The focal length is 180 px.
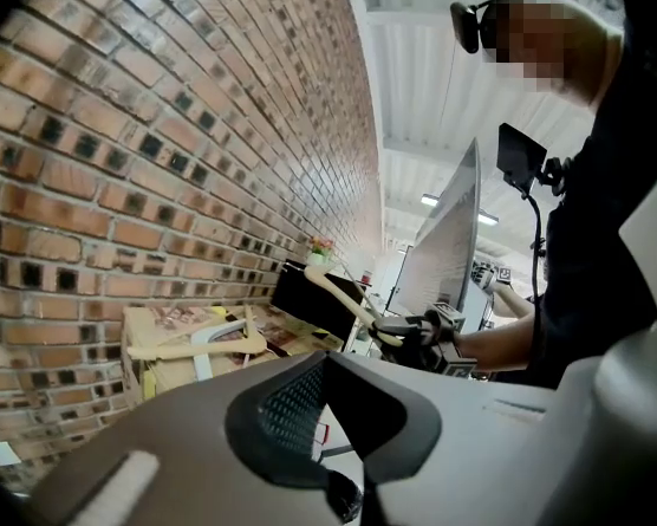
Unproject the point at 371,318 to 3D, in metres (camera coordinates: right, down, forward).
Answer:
(0.081, 0.104, 0.318)

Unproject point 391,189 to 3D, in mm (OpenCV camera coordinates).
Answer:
(1208, -1403, 3165)

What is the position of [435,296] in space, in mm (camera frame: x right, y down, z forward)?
(460, 141, 693)

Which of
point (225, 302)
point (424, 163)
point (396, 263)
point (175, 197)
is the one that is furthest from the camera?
point (396, 263)

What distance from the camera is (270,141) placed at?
20.13 inches

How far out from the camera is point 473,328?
1700 mm

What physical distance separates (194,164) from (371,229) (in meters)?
2.706

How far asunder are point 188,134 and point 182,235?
0.244 meters

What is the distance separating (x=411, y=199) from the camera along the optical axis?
3204mm

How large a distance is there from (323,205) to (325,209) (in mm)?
59

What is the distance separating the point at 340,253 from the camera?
5.418ft

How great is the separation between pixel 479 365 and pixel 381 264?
5.081 meters

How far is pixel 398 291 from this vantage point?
209.8 centimetres

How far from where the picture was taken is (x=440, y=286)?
2.180ft

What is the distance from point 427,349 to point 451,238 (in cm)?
58.2

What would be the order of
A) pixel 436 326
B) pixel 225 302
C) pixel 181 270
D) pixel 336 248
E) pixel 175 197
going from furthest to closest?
pixel 336 248 → pixel 225 302 → pixel 181 270 → pixel 175 197 → pixel 436 326

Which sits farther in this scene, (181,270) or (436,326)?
(181,270)

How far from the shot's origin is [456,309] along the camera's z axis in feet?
1.471

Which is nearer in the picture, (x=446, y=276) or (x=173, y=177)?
(x=173, y=177)

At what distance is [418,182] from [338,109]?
2371mm

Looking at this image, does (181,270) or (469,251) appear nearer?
(181,270)

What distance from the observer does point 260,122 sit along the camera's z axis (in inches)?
17.53

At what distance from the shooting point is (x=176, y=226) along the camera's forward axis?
0.346m
